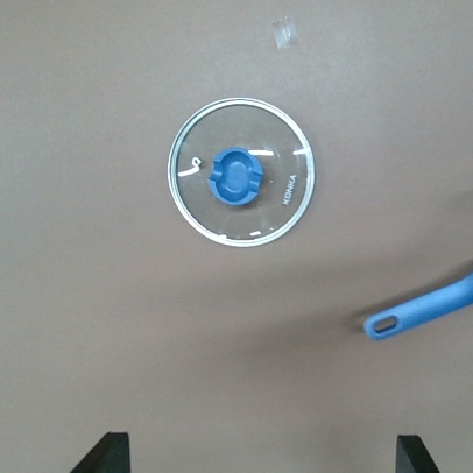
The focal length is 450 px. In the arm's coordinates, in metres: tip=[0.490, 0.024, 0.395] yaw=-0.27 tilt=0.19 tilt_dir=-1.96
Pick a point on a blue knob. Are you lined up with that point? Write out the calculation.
Blue knob: pixel (234, 181)
Spot straight below the gripper: (292, 234)
Error right in the image ~ -0.059 m
Error up in the image ~ 0.069 m
Image right, in the arm's axes = (cos(yaw), sin(yaw)) = (cos(-0.27), sin(-0.27)) = (0.964, -0.267)
Image up, in the arm's axes = (-sin(yaw), cos(yaw)) = (0.267, 0.964)
Move = error right * image right + error up * image up = -0.059 * (0.964, -0.267) + 0.069 * (0.267, 0.964) = (-0.038, 0.082) m
Target = tip + move = (0.490, 0.024) + (-0.038, 0.082) = (0.452, 0.106) m
Length of the move = sqrt((-0.038)**2 + 0.082**2) = 0.090 m
Lined up (within 0.02 m)? 0.090 >= 0.02, so no
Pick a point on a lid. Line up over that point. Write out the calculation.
Lid: pixel (241, 157)
Spot straight below the gripper: (292, 234)
Error right in the image ~ -0.051 m
Error up in the image ~ 0.093 m
Image right, in the arm's axes = (cos(yaw), sin(yaw)) = (cos(-0.27), sin(-0.27)) = (0.964, -0.267)
Image up, in the arm's axes = (-sin(yaw), cos(yaw)) = (0.267, 0.964)
Move = error right * image right + error up * image up = -0.051 * (0.964, -0.267) + 0.093 * (0.267, 0.964) = (-0.024, 0.103) m
Target = tip + move = (0.490, 0.024) + (-0.024, 0.103) = (0.466, 0.127) m
Length of the move = sqrt((-0.024)**2 + 0.103**2) = 0.106 m
Lined up to begin with (within 0.02 m)? 0.106 >= 0.02, so no
